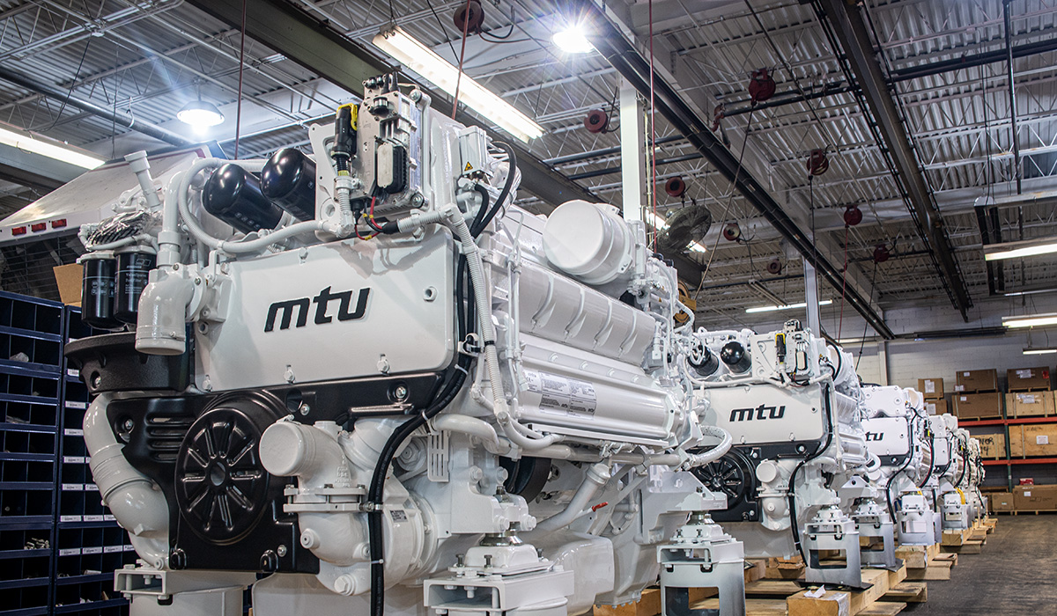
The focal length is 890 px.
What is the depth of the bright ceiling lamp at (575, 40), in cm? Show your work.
Endpoints: (553, 41), (589, 41)
True size ≈ 31.7 cm
Size in the image = 589 - 553 = 36 px
Distance from the camera = focal length · true size / size in the image = 890 · 31.7 / 36 = 783.7 cm
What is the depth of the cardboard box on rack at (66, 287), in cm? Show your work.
Endpoints: (68, 264), (67, 304)
True size ≈ 25.0 cm
Size in the image = √((68 - 67)² + (304 - 264)²) = 40 px
Distance from the camera = focal length · true size / size in the image = 890 · 25.0 / 40 = 556.2 cm
